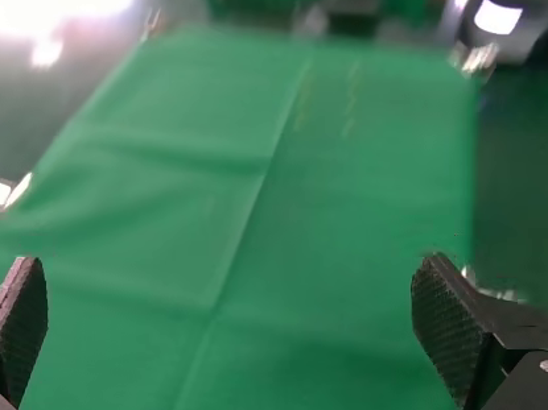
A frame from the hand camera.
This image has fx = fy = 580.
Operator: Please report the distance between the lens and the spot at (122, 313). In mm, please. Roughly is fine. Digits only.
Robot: 612
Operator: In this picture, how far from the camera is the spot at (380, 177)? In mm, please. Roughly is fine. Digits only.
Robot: 817
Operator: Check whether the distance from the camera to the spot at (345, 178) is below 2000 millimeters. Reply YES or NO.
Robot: YES
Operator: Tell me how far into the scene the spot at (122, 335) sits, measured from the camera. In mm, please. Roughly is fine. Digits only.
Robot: 591
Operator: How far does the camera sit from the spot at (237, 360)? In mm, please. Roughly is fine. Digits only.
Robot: 584
